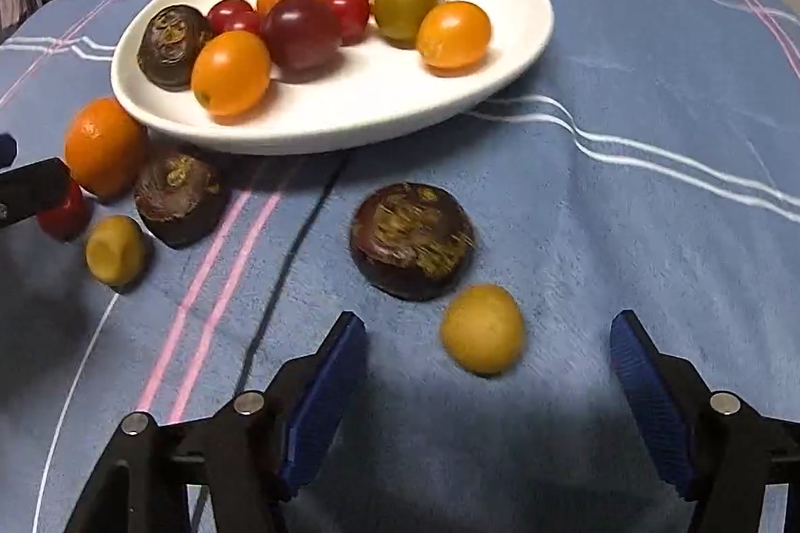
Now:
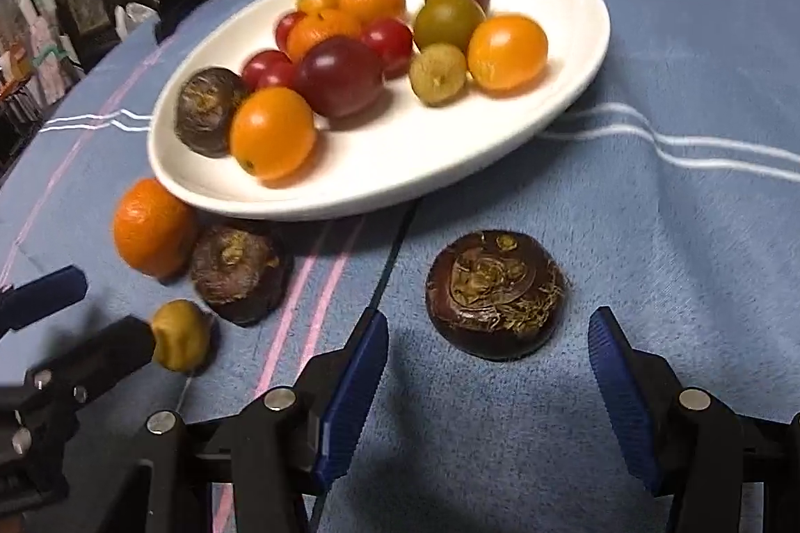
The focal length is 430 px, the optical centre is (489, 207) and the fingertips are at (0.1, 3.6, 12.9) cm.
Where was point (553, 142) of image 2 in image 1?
[482, 120]
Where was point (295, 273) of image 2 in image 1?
[231, 203]
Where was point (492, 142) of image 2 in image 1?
[427, 110]
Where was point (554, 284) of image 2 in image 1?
[465, 235]
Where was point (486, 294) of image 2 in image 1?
[404, 233]
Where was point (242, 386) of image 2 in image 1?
[167, 302]
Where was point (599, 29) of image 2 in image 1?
[541, 29]
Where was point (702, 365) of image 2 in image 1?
[592, 327]
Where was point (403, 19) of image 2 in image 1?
out of view
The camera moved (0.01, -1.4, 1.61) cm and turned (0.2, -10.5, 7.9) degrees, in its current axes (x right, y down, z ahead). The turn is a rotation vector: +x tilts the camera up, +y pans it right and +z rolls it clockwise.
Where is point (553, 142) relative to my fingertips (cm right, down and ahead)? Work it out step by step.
In image 1: (482, 120)
Lens distortion: small
Corrected for the turn = (482, 120) rotated by (-0.2, 10.5, -7.9) degrees = (549, 117)
Shift in y = 117 - 142 = -25 px
Pixels from centre = 117 - 207 = -90 px
Depth = (focal length * move down - pixels from centre * move ahead) / shift = (430 * (-1.4) - (-90) * 1.61) / (-25) = (-602 - (-144.9)) / (-25) = -457.1 / (-25) = 18.3 cm
Right of the camera = (x - centre x) * depth / focal length = (553 - 489) * 18.3 / 430 = 2.7 cm
Down from the camera = (y - centre y) * depth / focal length = (142 - 207) * 18.3 / 430 = -2.8 cm
From the fingertips = (right, down, depth) - fingertips = (2.7, -2.8, 18.3) - (0.1, 3.6, 12.9) = (2.6, -6.4, 5.4) cm
Between the fingers? no
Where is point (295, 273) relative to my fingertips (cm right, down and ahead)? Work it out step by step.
In image 1: (231, 203)
Lens distortion: noticeable, but triangulation still works here
Corrected for the turn = (231, 203) rotated by (-0.2, 10.5, -7.9) degrees = (330, 232)
Shift in y = 232 - 273 = -41 px
Pixels from centre = 232 - 207 = 25 px
Depth = (focal length * move down - pixels from centre * move ahead) / shift = (430 * (-1.4) - 25 * 1.61) / (-41) = (-602 - 40.25) / (-41) = -642.25 / (-41) = 15.7 cm
Right of the camera ≈ -7.7 cm
Down from the camera ≈ 2.6 cm
From the fingertips = (right, down, depth) - fingertips = (-7.7, 2.6, 15.7) - (0.1, 3.6, 12.9) = (-7.8, -1.0, 2.8) cm
Between the fingers? no
